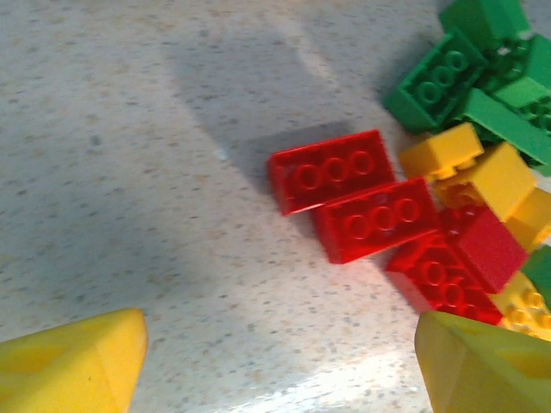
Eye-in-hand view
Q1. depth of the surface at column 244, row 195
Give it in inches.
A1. It's about 7.2 in away.

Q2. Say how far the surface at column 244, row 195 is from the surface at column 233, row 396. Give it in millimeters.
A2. Approximately 103 mm.

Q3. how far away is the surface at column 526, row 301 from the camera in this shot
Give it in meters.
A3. The depth is 0.195 m.

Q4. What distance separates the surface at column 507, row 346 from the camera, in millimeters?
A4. About 69 mm.

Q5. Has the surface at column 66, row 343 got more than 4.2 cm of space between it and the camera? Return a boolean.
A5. true

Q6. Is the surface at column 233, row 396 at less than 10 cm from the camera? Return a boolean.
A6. false

